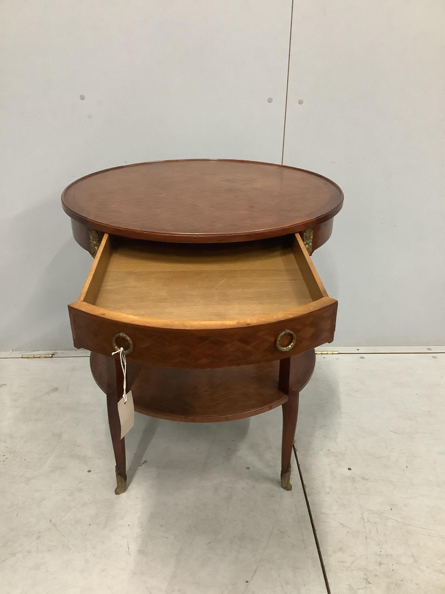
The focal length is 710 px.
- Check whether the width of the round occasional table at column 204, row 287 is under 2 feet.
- Yes
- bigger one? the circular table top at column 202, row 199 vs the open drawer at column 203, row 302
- The circular table top
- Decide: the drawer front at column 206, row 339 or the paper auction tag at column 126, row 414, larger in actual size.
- The drawer front
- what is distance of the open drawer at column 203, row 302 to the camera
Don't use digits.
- Four feet
